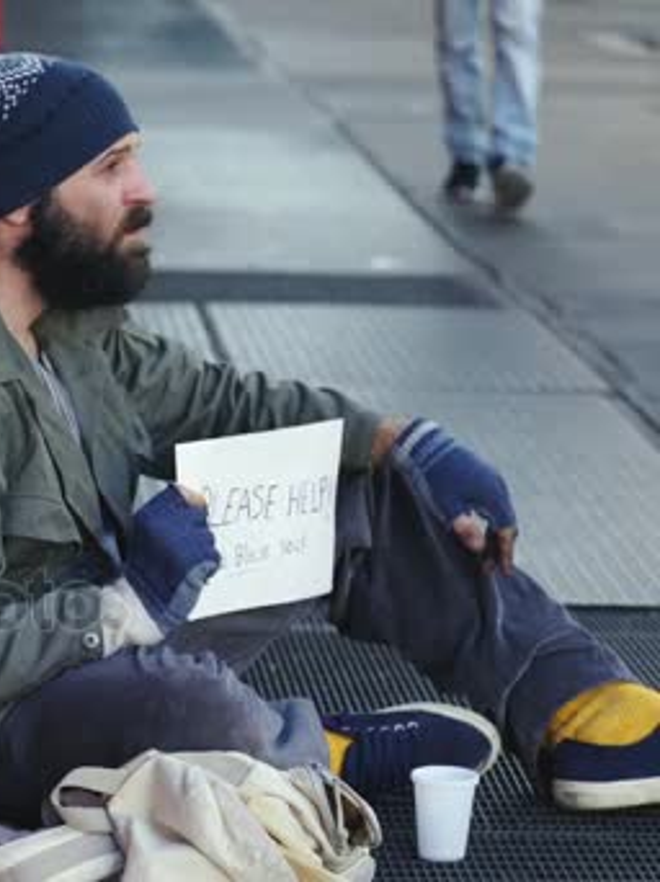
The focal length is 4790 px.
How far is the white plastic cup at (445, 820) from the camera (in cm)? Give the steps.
Endpoints: (445, 765), (445, 863)
Actual size: about 13.0 cm
Size in the image = 863 - 765 = 98 px
Distance from the camera = focal length * actual size / size in the image = 4790 * 13.0 / 98 = 635.4 cm
